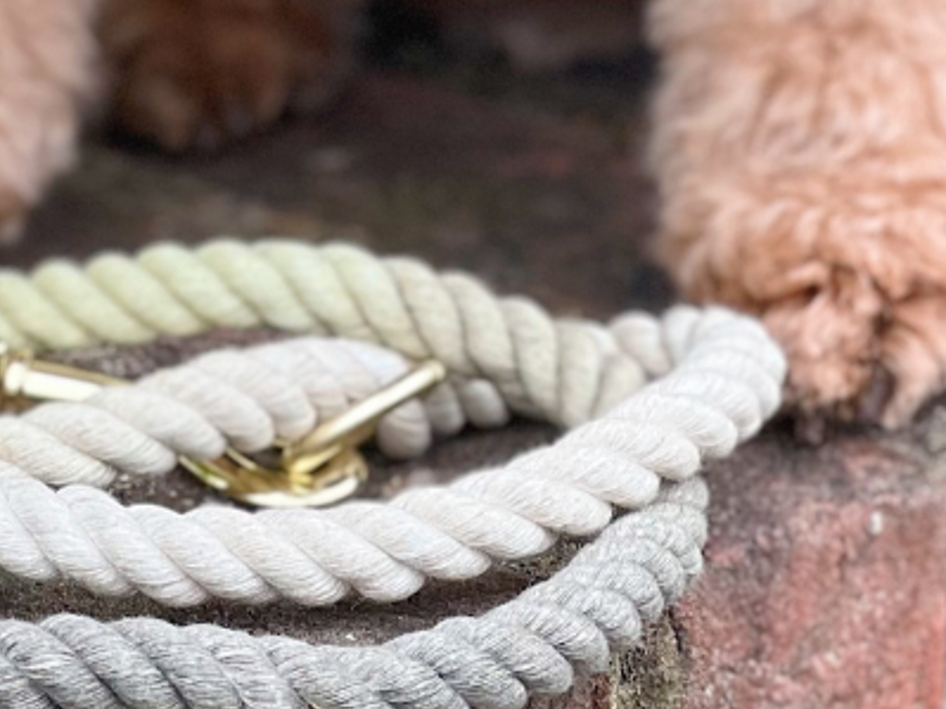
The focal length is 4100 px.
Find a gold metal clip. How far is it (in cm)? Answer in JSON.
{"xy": [314, 454], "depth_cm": 66.4}
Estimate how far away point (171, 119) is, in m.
0.846
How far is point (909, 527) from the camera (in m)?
0.701
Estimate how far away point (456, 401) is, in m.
0.691
